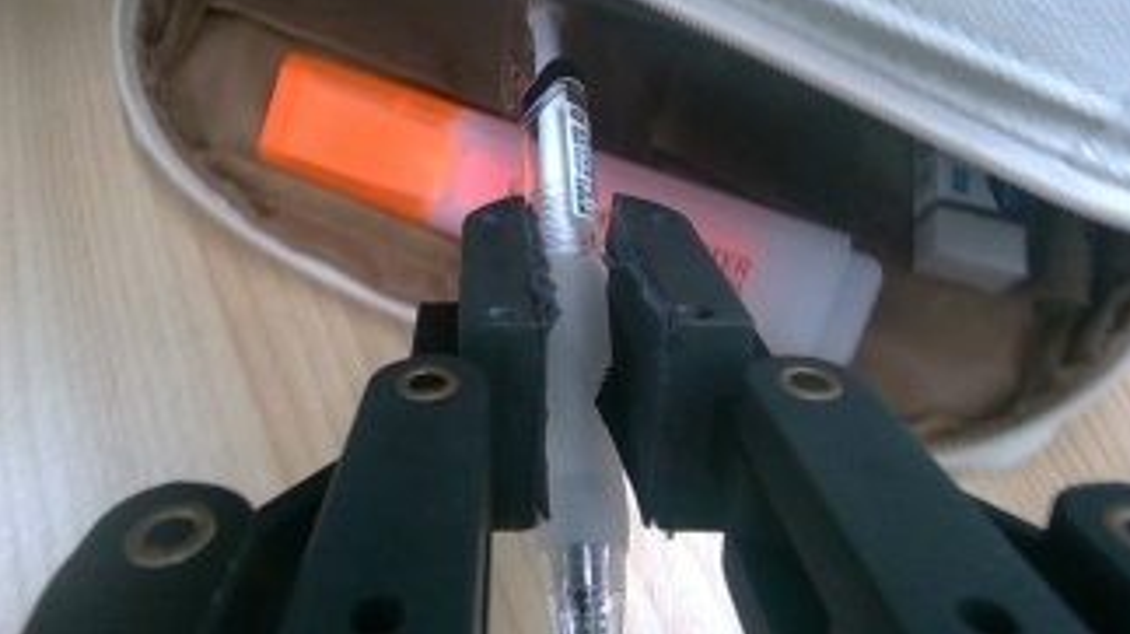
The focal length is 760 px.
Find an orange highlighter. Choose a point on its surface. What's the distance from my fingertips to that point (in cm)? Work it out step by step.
Where the fingertips would meet: at (562, 260), depth ~ 11.2 cm
Orange highlighter: at (425, 155), depth ~ 14.8 cm
Ahead = object depth - fingertip depth = 14.8 - 11.2 = 3.6 cm
Right of the fingertips ~ -2.4 cm
Down from the fingertips ~ -1.8 cm
Straight-line distance = sqrt(ahead**2 + right**2 + down**2) = sqrt(3.6**2 + (-2.4)**2 + (-1.8)**2) = 4.7 cm
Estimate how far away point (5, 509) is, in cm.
14.1
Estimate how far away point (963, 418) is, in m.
0.139
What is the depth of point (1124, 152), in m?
0.090
